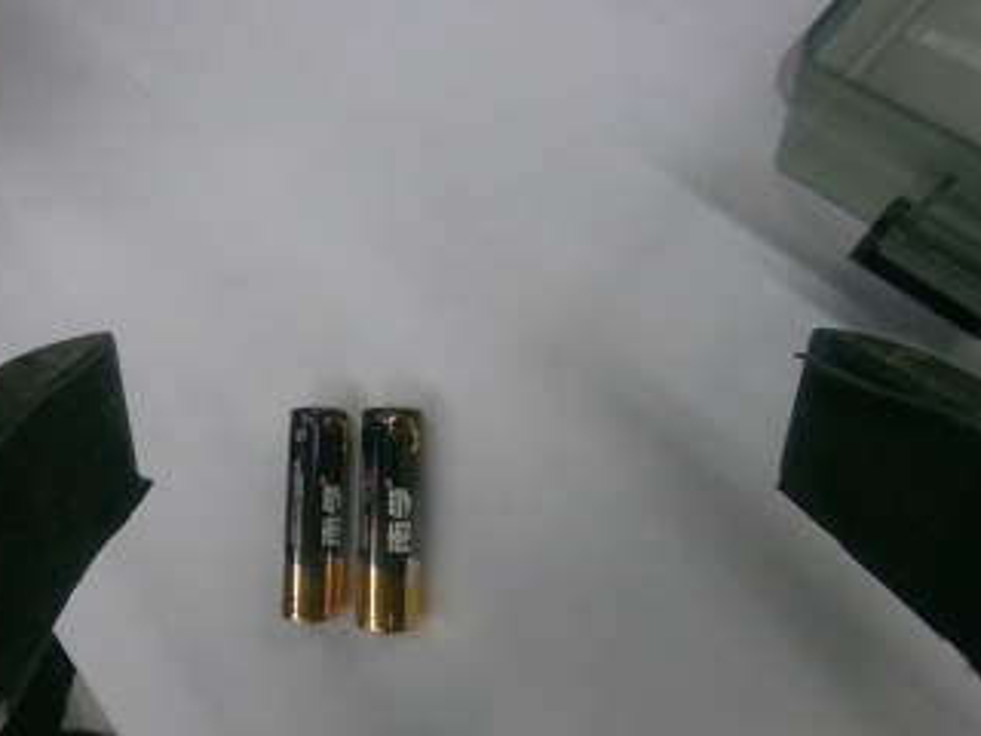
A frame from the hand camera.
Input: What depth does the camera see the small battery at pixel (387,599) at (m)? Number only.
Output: 0.145
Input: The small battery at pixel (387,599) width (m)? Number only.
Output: 0.013
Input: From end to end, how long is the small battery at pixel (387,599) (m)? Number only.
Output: 0.049
